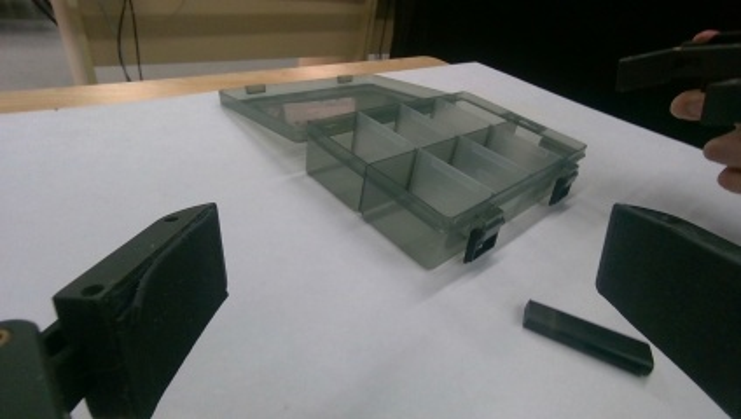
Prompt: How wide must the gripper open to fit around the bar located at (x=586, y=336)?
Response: About 16 millimeters

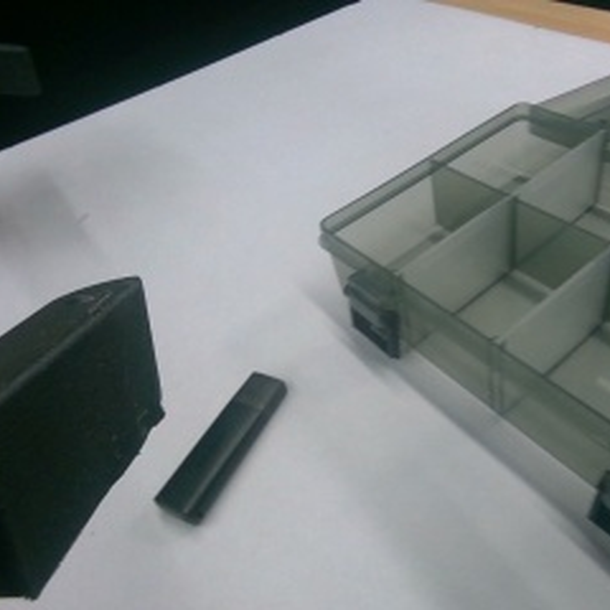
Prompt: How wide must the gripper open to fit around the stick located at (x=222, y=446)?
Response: About 17 millimeters

